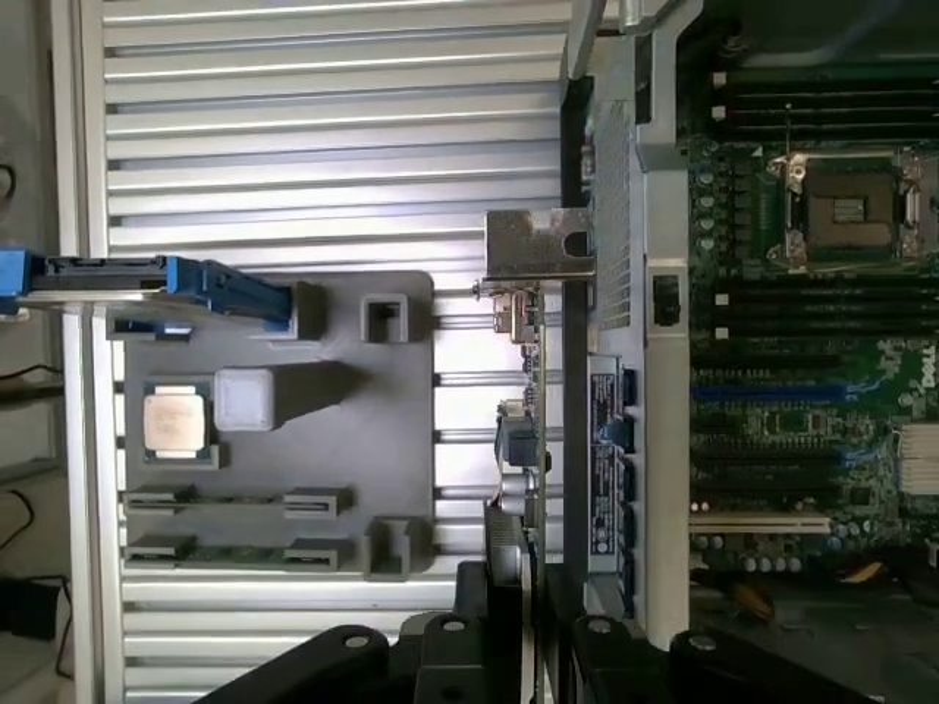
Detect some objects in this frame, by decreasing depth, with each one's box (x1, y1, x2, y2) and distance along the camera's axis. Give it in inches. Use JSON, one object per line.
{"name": "gray plastic tray", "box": [125, 273, 433, 579], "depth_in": 15.4}
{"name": "CPU processor", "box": [138, 377, 219, 469], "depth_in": 15.0}
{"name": "green computer motherboard", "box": [685, 66, 939, 573], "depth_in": 14.2}
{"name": "white plastic cube", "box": [214, 368, 277, 431], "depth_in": 10.0}

